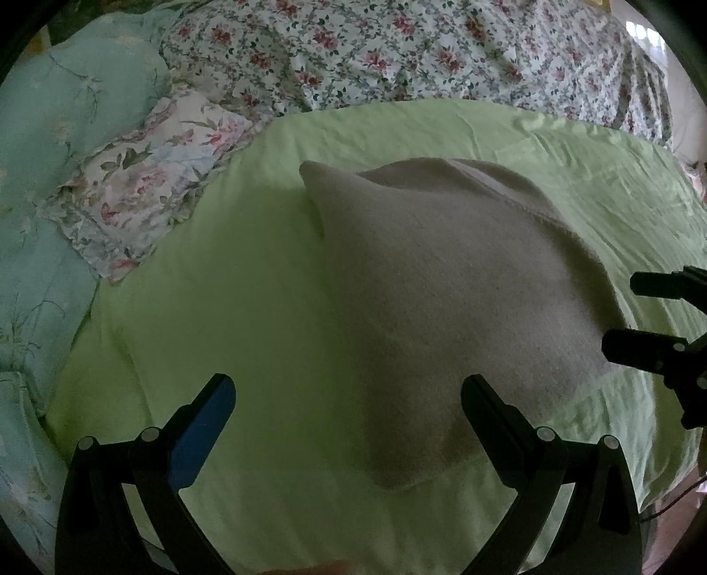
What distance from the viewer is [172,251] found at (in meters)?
0.336

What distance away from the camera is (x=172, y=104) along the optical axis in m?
0.349

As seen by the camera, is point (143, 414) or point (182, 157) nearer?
point (143, 414)

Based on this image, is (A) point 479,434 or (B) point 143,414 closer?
(A) point 479,434

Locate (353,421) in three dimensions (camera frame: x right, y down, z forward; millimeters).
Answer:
(3, 88, 179)

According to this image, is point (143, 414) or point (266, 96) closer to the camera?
point (143, 414)

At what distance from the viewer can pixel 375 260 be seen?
6.73 inches

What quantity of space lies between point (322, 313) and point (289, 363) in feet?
0.169

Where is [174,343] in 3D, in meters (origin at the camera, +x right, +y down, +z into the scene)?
(-0.186, 0.051, 0.245)

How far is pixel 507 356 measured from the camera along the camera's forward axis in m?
0.142

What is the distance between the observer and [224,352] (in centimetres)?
23.0

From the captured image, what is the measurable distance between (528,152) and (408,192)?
313mm

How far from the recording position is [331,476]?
157 millimetres

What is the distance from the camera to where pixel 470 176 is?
0.774 feet

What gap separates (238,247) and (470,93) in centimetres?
55.1

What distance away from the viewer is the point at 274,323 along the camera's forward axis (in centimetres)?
23.8

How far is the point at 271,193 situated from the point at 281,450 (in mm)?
317
